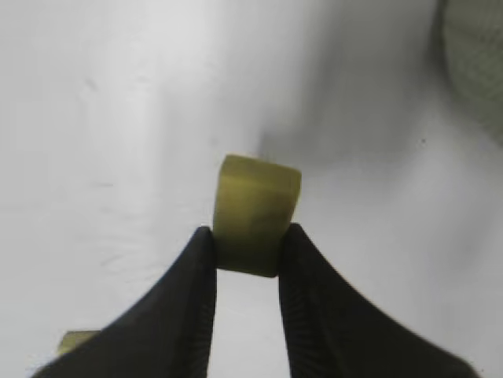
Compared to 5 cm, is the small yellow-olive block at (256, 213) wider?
no
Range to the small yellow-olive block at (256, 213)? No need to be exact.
11 cm
